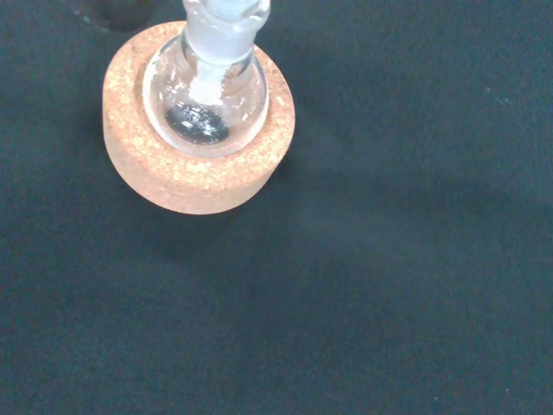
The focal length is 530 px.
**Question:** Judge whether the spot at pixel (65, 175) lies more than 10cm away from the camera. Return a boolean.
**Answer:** True

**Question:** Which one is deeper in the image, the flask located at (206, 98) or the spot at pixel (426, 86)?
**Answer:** spot at pixel (426, 86)

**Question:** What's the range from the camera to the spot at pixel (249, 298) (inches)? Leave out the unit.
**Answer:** 8.8

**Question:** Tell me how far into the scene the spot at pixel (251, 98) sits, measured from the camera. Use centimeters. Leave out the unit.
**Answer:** 20.9

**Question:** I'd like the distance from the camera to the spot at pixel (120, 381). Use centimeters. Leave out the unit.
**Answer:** 19.8

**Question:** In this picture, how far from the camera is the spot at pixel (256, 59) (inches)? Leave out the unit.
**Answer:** 8.0

